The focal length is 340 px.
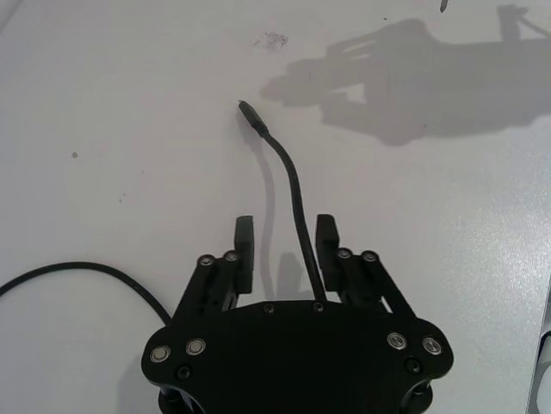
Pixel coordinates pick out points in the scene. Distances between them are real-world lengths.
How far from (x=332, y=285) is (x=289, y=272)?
0.07m

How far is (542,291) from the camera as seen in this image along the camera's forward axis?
0.20 metres

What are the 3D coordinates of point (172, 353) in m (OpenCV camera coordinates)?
(-0.030, 0.042, 0.098)

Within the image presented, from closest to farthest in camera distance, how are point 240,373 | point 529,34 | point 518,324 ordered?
1. point 240,373
2. point 518,324
3. point 529,34

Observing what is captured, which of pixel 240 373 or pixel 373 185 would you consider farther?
pixel 373 185

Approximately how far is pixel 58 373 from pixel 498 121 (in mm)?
339

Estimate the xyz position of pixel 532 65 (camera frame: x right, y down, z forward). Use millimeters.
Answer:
(198, -109, 258)

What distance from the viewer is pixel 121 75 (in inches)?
11.52

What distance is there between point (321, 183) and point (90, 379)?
0.19 metres

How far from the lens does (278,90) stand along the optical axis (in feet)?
0.87

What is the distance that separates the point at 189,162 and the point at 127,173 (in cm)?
4.9

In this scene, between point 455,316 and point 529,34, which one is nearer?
point 455,316

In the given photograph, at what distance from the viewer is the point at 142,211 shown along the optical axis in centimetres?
24.6

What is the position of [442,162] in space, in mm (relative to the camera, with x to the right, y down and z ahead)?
(115, -31, 231)

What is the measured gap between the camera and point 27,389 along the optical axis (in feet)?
0.68

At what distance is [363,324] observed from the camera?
4.15 inches

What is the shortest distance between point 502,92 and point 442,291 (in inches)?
6.27

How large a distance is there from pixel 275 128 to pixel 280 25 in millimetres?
108

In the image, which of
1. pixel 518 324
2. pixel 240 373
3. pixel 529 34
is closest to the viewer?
pixel 240 373

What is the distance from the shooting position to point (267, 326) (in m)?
0.10

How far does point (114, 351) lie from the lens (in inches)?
8.26

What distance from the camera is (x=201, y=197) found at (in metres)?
0.24
